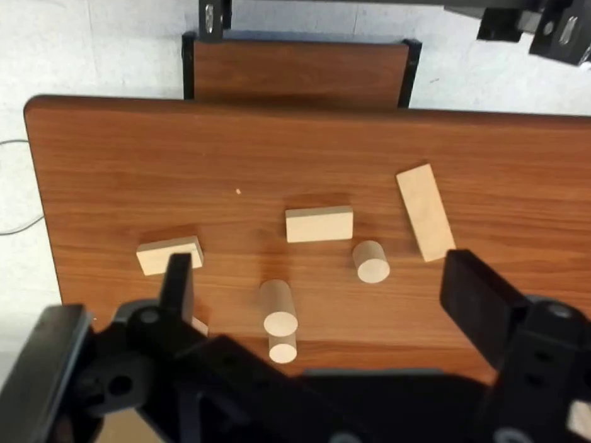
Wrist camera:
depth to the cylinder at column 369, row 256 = 17 inches
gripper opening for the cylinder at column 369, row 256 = 1 inch
